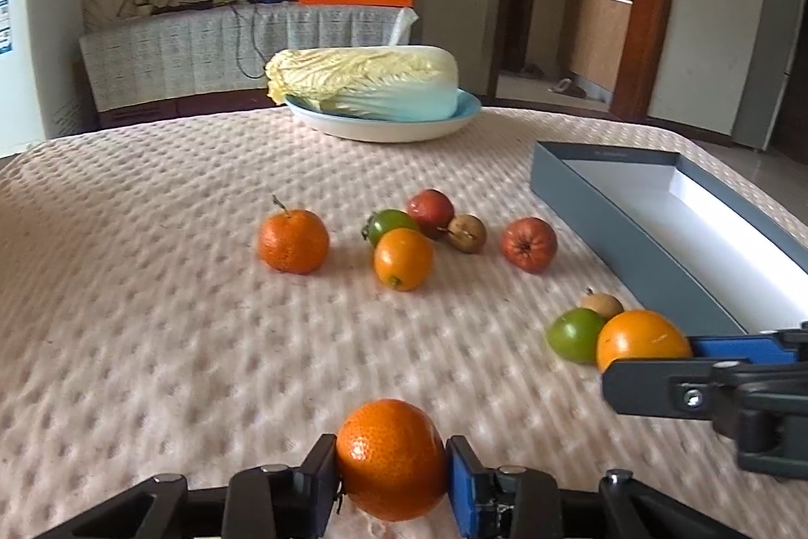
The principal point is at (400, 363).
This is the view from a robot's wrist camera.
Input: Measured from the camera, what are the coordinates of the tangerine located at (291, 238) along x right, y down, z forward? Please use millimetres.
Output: (-54, -51, 253)
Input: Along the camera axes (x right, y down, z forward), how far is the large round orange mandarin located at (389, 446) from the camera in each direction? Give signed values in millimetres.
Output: (-1, 31, 133)
